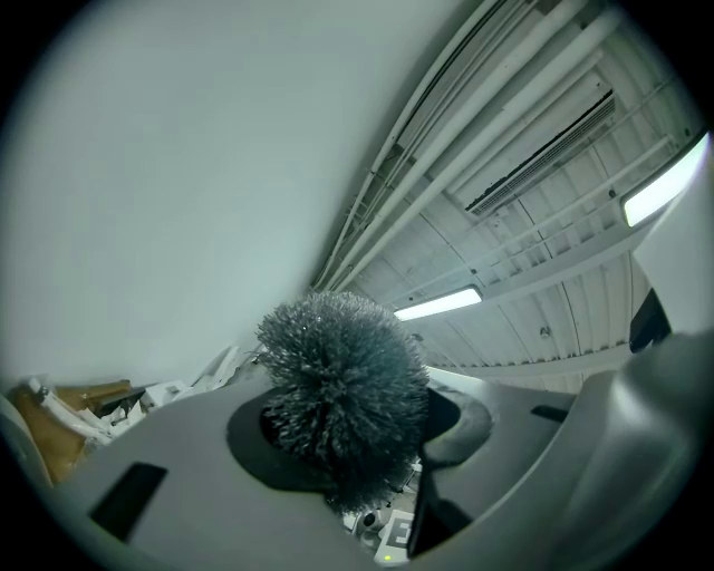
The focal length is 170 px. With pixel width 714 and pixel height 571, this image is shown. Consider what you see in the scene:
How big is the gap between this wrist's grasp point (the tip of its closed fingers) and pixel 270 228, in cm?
95.2

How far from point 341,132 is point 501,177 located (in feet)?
3.12

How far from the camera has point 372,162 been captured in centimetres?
117.2

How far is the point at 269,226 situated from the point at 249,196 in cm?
29.1

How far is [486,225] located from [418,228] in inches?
23.94

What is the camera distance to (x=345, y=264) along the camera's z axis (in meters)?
2.00

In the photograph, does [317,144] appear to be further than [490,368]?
No

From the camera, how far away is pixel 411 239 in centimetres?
165.9

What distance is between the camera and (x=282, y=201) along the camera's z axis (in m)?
0.74

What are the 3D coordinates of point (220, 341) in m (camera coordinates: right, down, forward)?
(-1.260, 0.508, 1.239)

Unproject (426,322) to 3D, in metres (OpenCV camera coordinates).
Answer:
(1.062, 0.575, 2.498)

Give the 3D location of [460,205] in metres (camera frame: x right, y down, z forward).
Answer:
(0.818, -0.652, 1.165)

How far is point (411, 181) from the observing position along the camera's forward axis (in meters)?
0.96

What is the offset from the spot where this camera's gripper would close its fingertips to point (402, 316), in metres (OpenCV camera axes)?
(0.548, 0.332, 1.993)

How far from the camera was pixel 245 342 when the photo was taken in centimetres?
206.7

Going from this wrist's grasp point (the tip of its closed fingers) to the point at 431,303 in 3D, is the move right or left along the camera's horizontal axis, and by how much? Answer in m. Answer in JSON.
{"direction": "right", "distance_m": 0.734}

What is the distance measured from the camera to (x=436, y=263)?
1677 mm

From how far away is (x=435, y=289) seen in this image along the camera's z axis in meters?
1.92

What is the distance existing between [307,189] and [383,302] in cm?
221.6

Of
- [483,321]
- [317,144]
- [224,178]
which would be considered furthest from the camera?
[483,321]

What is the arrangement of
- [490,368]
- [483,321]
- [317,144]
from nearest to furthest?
[317,144] → [483,321] → [490,368]

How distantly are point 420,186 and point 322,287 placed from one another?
2.18m

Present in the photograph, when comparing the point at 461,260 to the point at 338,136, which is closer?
the point at 338,136

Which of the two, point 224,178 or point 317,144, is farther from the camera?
point 317,144

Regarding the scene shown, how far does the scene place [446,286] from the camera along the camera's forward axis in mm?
1788

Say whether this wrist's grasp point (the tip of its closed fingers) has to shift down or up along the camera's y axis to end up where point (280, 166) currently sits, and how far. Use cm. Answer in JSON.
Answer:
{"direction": "up", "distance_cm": 52.5}

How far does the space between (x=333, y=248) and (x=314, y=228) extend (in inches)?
35.46
